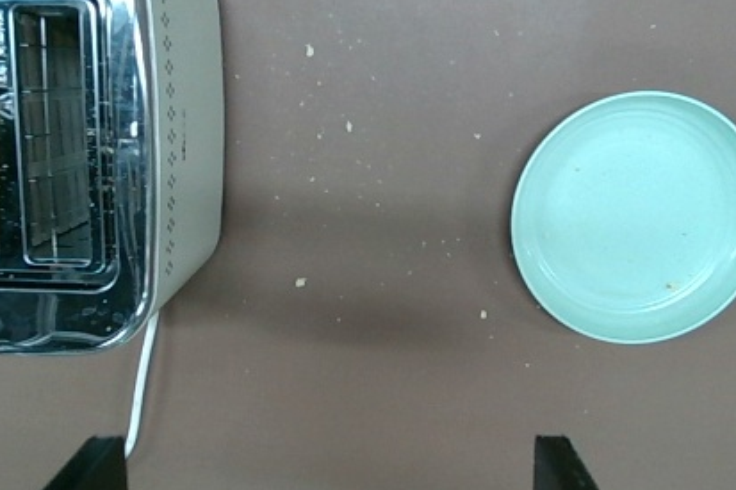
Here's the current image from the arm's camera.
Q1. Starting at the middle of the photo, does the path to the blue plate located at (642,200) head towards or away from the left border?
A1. Away from

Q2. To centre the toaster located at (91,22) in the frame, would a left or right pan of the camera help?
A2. Left

